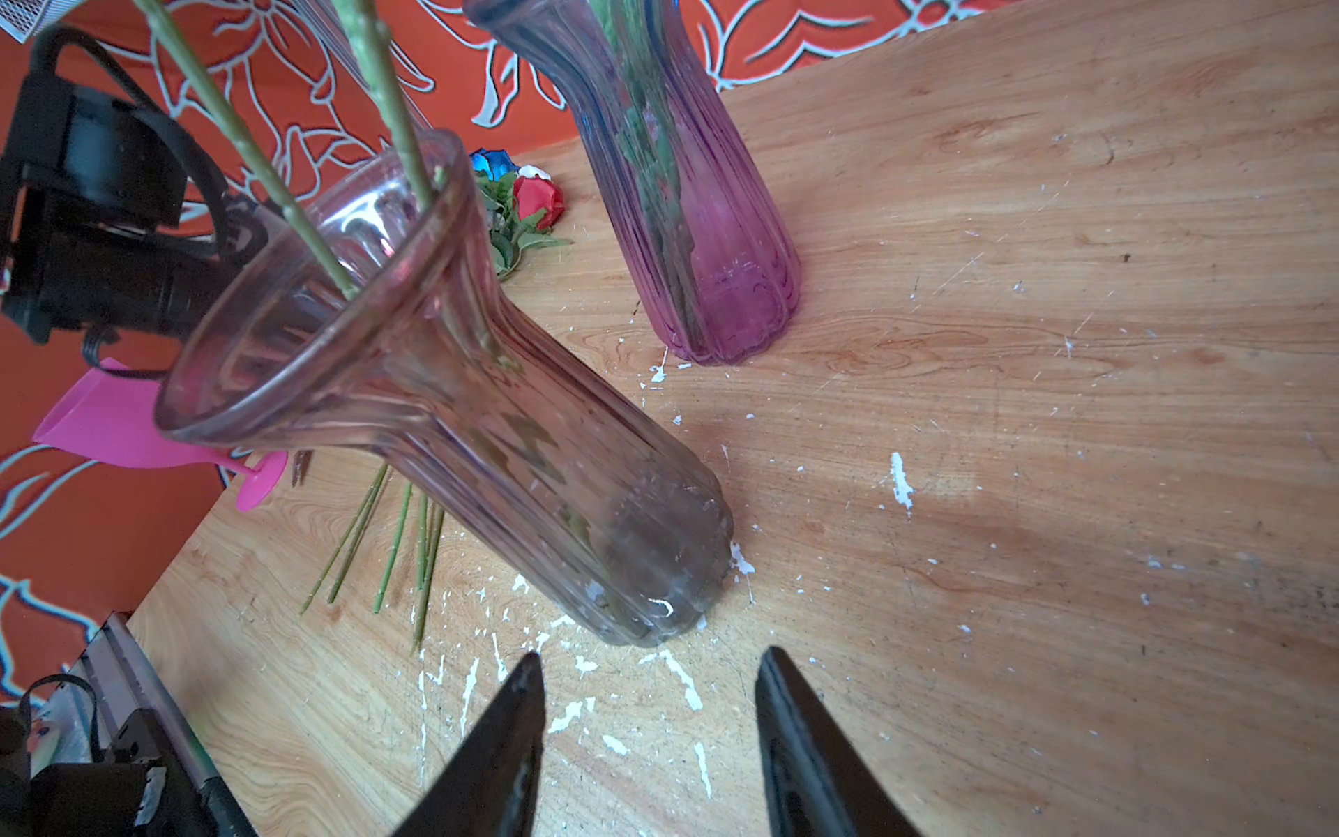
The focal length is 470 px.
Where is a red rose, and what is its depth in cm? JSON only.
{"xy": [537, 193], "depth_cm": 54.4}
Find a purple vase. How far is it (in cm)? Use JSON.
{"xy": [708, 251], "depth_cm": 27.0}
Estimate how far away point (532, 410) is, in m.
0.152
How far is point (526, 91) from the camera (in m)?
0.670
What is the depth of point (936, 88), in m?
0.382
